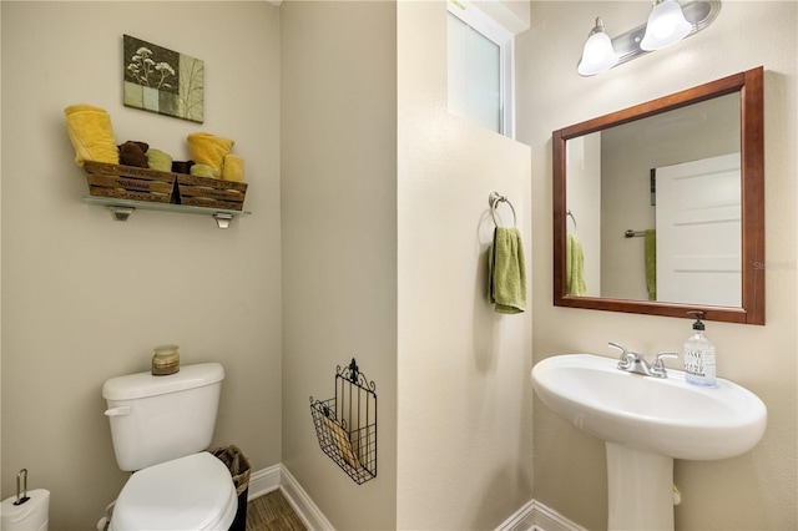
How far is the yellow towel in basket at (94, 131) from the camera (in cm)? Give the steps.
Edges: (81, 104), (81, 165)
Physical size ~ 22.4 cm
Size in the image = 165 - 104 = 61 px
Focal length ~ 330 px
Distance = focal length * physical size / size in the image = 330 * 22.4 / 61 = 121.2 cm
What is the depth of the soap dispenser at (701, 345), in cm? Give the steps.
Edges: (697, 311), (700, 386)
Physical size ~ 23.6 cm
Size in the image = sqrt((700 - 697)**2 + (386 - 311)**2) = 75 px
Distance = focal length * physical size / size in the image = 330 * 23.6 / 75 = 103.8 cm
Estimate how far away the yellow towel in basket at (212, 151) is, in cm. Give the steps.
Edges: (187, 136), (232, 152)
Physical size ~ 21.6 cm
Size in the image = sqrt((232 - 187)**2 + (152 - 136)**2) = 48 px
Distance = focal length * physical size / size in the image = 330 * 21.6 / 48 = 148.5 cm
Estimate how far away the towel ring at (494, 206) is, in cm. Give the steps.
Edges: (490, 193), (515, 227)
Physical size ~ 17.7 cm
Size in the image = sqrt((515 - 490)**2 + (227 - 193)**2) = 42 px
Distance = focal length * physical size / size in the image = 330 * 17.7 / 42 = 139.1 cm
